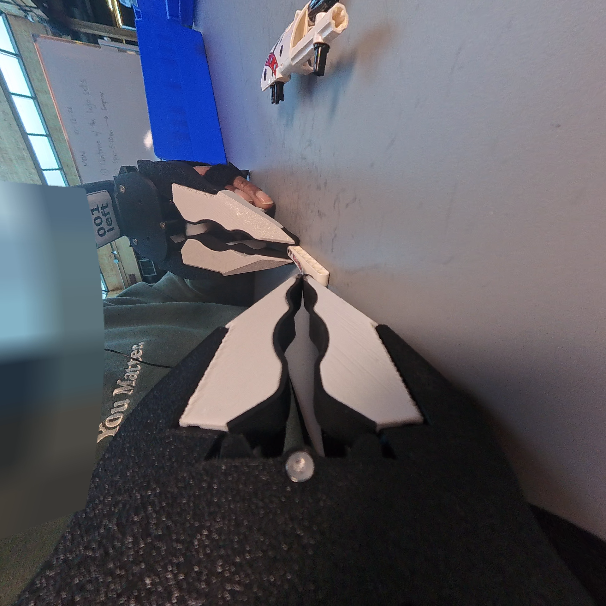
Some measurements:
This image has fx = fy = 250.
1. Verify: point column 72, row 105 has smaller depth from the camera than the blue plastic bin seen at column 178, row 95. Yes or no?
no
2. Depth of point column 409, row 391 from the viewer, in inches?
It's about 2.8 inches away.
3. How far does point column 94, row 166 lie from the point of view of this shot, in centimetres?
It's about 197.2 centimetres away.
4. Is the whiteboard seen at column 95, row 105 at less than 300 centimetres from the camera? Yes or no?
yes
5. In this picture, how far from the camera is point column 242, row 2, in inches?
Close to 8.7 inches.
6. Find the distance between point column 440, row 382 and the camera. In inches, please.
Depth: 2.9 inches.
